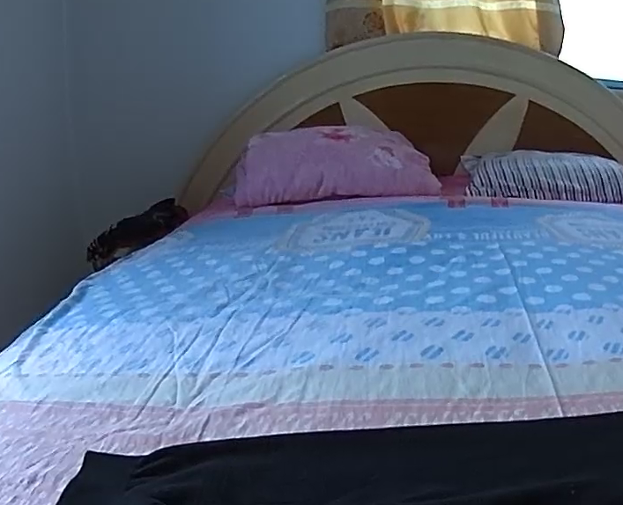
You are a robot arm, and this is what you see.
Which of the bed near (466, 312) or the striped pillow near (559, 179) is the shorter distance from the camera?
the bed

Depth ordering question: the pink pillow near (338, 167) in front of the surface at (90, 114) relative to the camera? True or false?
true

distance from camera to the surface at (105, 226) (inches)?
about 84.7 in

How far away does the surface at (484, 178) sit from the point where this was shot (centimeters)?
about 159.0 cm

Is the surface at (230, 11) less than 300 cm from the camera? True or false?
true

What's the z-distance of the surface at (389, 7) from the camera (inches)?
about 71.6 in

